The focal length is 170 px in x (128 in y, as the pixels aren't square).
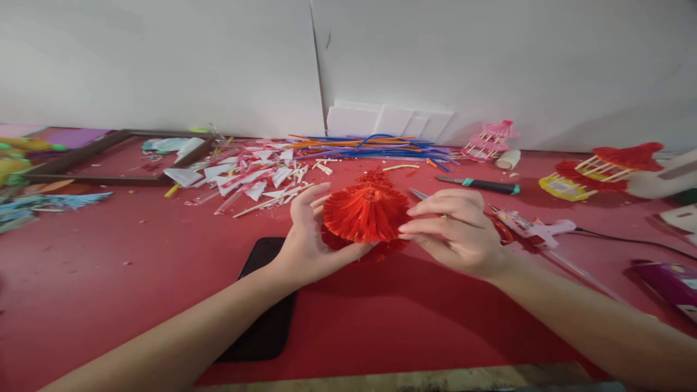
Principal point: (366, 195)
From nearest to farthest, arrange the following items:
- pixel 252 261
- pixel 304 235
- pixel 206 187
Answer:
pixel 304 235 → pixel 252 261 → pixel 206 187

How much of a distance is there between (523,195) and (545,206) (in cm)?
5.0

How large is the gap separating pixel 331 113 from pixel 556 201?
594 mm

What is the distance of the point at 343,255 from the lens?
0.17 m

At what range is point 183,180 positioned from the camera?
0.33 metres

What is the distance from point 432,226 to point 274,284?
0.538 feet

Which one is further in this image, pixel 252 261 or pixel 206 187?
pixel 206 187

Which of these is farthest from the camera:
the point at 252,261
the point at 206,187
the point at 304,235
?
the point at 206,187

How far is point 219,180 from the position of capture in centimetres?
33.5

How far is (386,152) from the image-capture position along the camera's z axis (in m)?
0.46

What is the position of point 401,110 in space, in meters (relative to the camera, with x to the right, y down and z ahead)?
(0.085, -0.269, 0.414)

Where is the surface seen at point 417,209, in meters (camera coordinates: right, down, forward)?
(0.048, 0.019, 0.164)

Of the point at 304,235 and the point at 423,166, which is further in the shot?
the point at 423,166

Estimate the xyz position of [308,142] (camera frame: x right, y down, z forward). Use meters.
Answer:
(-0.144, -0.170, 0.428)

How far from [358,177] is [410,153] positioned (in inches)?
7.14

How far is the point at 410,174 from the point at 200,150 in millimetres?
489

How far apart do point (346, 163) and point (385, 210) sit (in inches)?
11.52

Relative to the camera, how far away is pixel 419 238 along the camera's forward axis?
168 mm

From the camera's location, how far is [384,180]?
1.275ft

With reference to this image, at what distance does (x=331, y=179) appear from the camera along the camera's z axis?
0.38 m

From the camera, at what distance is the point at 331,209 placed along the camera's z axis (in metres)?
0.18

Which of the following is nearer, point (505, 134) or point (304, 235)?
point (304, 235)

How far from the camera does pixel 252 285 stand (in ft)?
0.54
